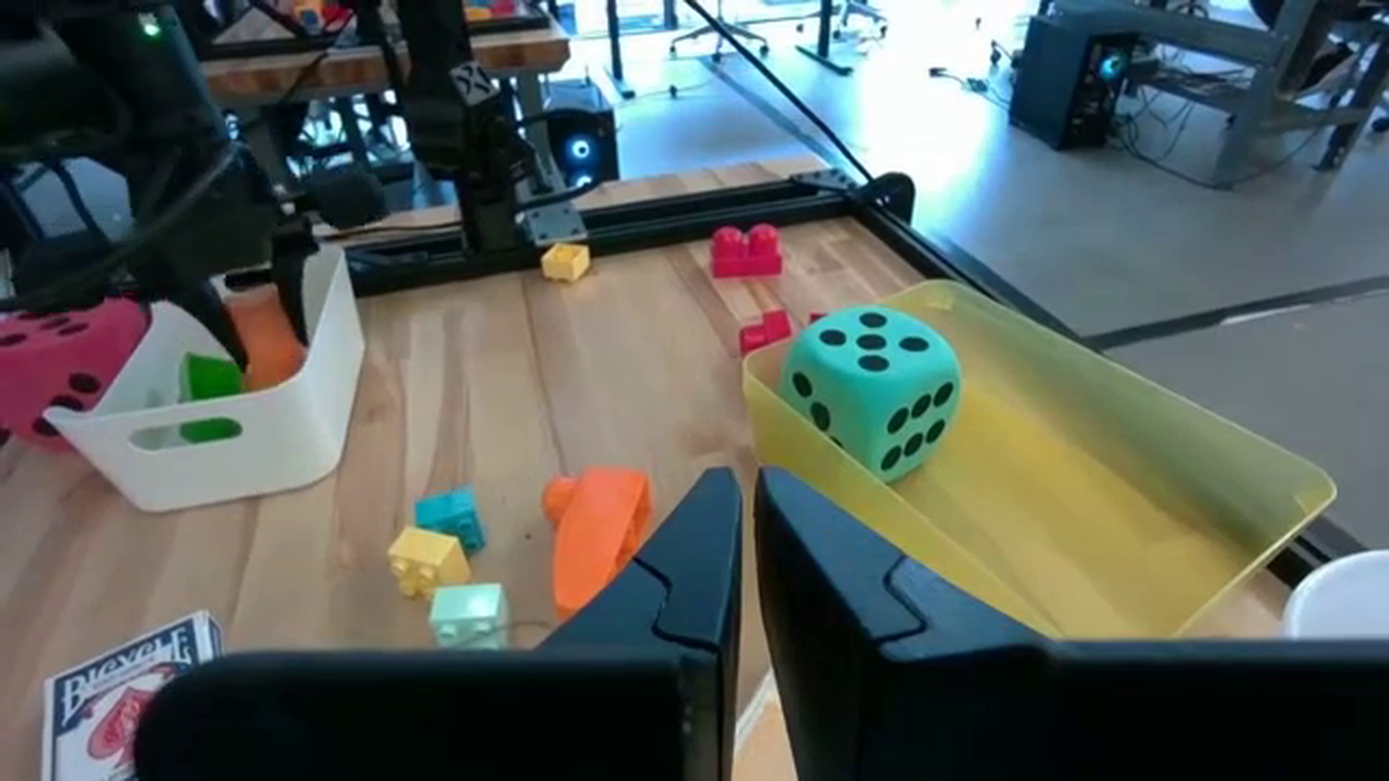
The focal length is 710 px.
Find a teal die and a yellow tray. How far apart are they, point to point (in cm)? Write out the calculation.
Teal die: at (871, 372), depth: about 38.8 cm
Yellow tray: at (1097, 502), depth: about 41.8 cm
Offset across the image: about 16.2 cm
Depth offset = 41.8 - 38.8 = 3.0 cm
Total distance = sqrt(offset across the image^2 + depth offset^2) = sqrt(16.2^2 + 3.0^2) = 16.5 cm
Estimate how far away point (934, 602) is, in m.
0.066
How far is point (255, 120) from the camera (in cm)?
143.0
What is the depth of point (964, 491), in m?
0.430
